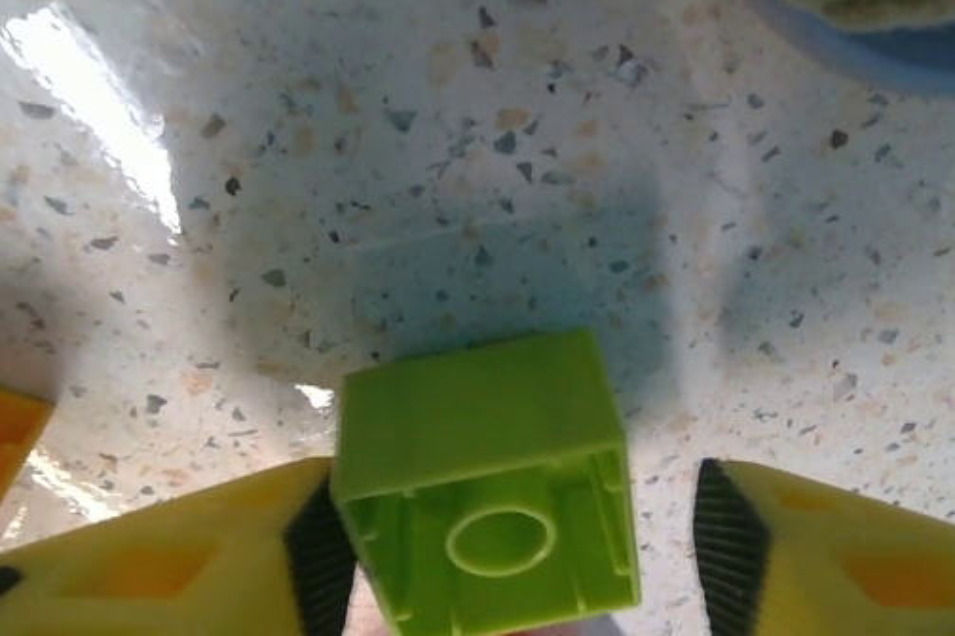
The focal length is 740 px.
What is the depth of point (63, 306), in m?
0.087
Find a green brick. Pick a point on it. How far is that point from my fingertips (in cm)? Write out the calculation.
Where the fingertips would meet: at (526, 496), depth ≈ 9.3 cm
Green brick: at (479, 483), depth ≈ 8.5 cm
Forward = object depth - fingertip depth = 8.5 - 9.3 = -0.8 cm
Right of the fingertips ≈ -0.6 cm
Down from the fingertips ≈ -0.4 cm
Total distance = √(forward² + right² + down²) = √((-0.8)² + (-0.6)² + (-0.4)²) = 1.1 cm
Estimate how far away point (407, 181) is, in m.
0.084
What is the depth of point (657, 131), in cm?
8.5
